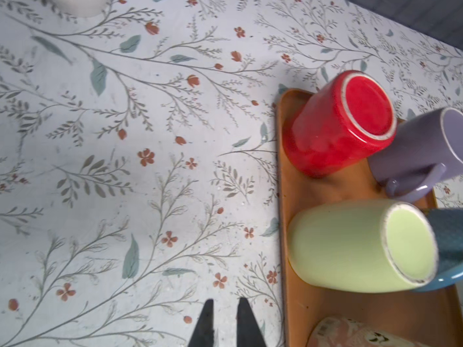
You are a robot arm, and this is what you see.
Operator: Suppose a robot drags the red mug a little to the left. Relative to the image, is that toward the centre or away from the centre?
Robot: toward the centre
Operator: Does the red mug appear somewhere other than left of the photo's centre?
Robot: yes
